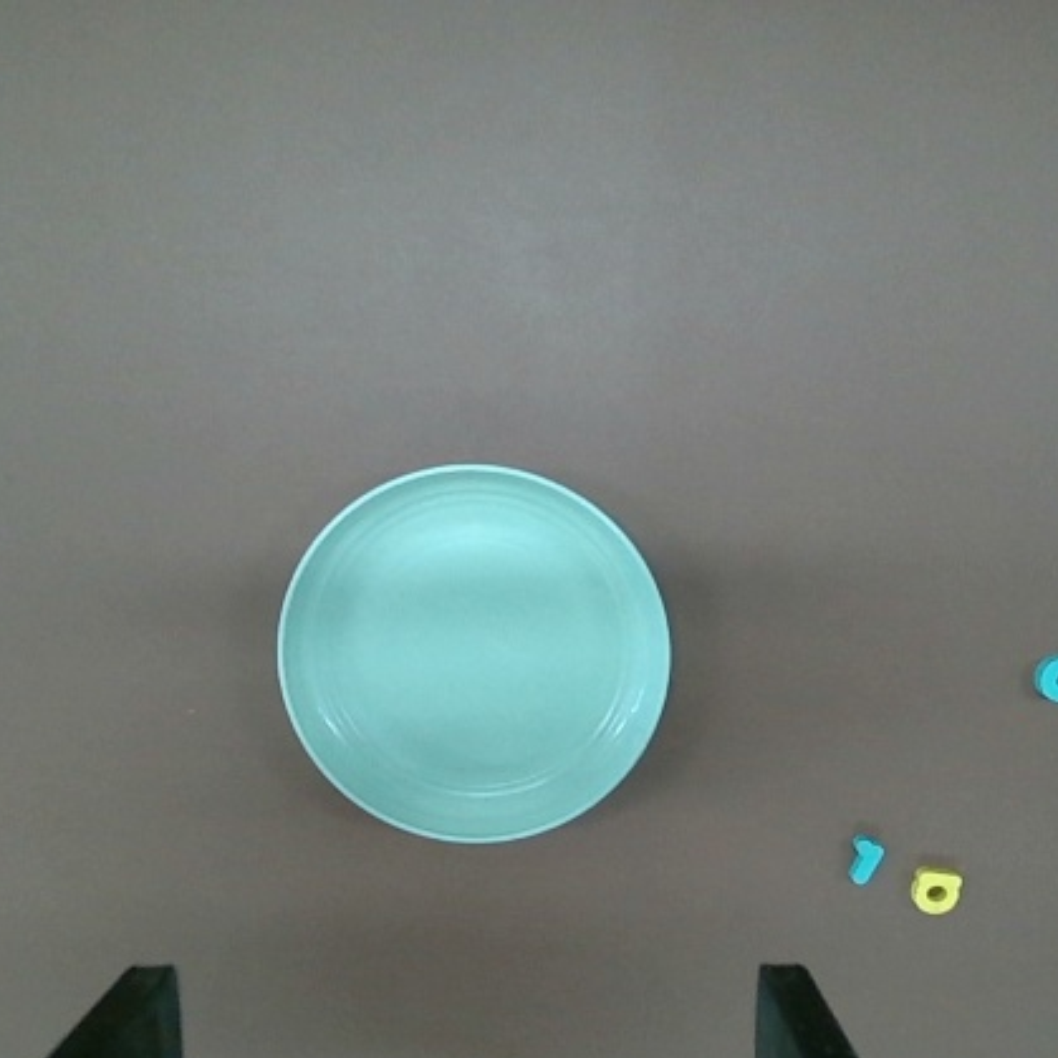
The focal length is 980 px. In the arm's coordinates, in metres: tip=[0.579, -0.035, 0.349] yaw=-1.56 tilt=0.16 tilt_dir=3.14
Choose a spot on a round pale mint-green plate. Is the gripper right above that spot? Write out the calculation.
Round pale mint-green plate: pixel (478, 637)
Spot straight below the gripper: (513, 571)
Offset right in the picture: about -0.018 m
Offset up in the picture: about -0.035 m
Picture right, in the arm's axes = (cos(yaw), sin(yaw)) = (cos(-1.56), sin(-1.56)) = (0.011, -1.000)
Picture up, in the arm's axes = (-sin(yaw), cos(yaw)) = (1.000, 0.011)
Move = offset right * picture right + offset up * picture up = -0.018 * (0.011, -1.000) + (-0.035) * (1.000, 0.011) = (-0.035, 0.018) m
New position = tip + move = (0.579, -0.035) + (-0.035, 0.018) = (0.544, -0.017) m
Distance to move = sqrt((-0.035)^2 + 0.018^2) = 0.039 m
Lined up (within 0.02 m)? 0.039 >= 0.02, so no
